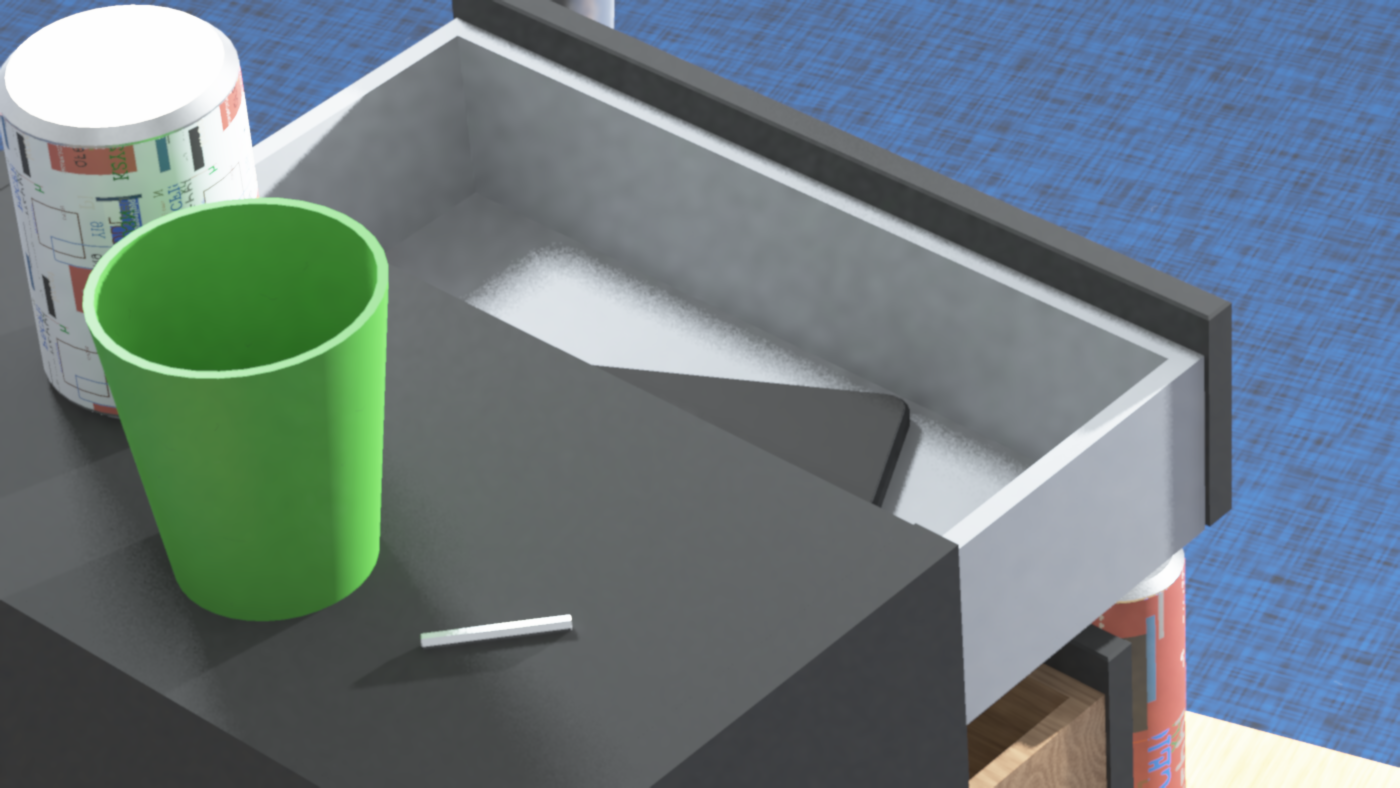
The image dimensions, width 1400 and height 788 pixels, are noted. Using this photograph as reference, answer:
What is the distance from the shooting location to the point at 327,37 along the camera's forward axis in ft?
12.976

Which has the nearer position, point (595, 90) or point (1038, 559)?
point (1038, 559)

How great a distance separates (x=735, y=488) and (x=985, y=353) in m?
0.183

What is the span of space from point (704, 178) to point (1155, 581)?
315mm

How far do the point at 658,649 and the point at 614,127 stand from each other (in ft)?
1.108

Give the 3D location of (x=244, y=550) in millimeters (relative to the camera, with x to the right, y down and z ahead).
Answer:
(-132, 45, 1432)

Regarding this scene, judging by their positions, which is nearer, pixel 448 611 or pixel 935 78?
pixel 448 611

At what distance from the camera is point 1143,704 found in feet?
6.398

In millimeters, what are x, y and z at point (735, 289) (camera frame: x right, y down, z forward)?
(12, -36, 1723)

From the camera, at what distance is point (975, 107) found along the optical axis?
3816 mm

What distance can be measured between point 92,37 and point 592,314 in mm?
285

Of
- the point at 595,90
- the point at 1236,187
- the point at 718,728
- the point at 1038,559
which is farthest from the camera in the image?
the point at 1236,187

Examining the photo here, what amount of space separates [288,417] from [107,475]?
134 mm

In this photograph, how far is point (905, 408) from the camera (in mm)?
1670

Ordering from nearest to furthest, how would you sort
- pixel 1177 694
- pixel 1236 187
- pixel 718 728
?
pixel 718 728 → pixel 1177 694 → pixel 1236 187

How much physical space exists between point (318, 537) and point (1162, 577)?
0.567 m

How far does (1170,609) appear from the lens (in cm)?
193.0

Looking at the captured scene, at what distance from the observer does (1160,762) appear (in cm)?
197.3

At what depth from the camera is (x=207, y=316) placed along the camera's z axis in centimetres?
146.5

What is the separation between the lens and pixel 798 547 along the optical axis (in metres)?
1.464

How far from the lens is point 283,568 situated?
143.9 centimetres

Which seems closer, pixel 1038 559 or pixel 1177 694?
pixel 1038 559

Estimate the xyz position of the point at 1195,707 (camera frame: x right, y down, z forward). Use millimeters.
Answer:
(324, 205, 3243)
